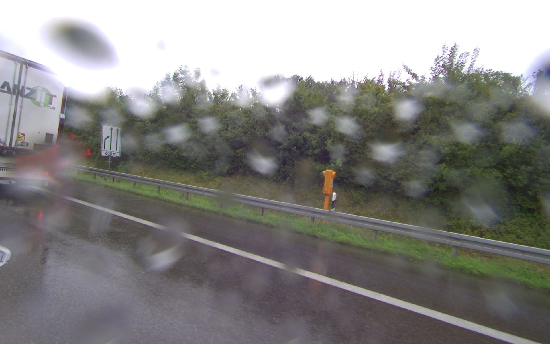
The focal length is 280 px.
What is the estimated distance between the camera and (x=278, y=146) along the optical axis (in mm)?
15351

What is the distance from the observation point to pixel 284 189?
14.5m

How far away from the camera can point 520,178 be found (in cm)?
939

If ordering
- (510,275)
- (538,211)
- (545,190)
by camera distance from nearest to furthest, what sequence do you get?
(510,275) < (538,211) < (545,190)

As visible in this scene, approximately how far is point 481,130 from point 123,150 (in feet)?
66.7

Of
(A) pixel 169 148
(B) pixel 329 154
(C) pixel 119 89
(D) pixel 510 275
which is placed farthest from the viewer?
(C) pixel 119 89

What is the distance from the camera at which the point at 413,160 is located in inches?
434

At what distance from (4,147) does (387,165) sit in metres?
13.1

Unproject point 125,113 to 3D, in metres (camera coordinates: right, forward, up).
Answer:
(-10.32, 19.32, 4.33)

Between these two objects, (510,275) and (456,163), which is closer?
(510,275)

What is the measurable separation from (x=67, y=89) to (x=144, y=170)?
11.3m

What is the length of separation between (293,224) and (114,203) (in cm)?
1563

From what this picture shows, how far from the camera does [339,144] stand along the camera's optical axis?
13.7m

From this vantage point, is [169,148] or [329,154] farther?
[169,148]

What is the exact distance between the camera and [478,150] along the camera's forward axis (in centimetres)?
965

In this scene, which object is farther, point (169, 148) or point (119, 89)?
point (119, 89)

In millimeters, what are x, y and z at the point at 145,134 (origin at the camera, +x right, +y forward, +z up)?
(-9710, 20924, 3242)

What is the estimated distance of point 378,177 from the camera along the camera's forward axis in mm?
11824

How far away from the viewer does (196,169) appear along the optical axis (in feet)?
60.2

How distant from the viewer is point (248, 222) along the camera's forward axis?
9988 millimetres

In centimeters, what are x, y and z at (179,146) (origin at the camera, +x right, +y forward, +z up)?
(-610, 1787, 200)

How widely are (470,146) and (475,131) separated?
0.60m

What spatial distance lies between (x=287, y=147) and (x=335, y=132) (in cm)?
247
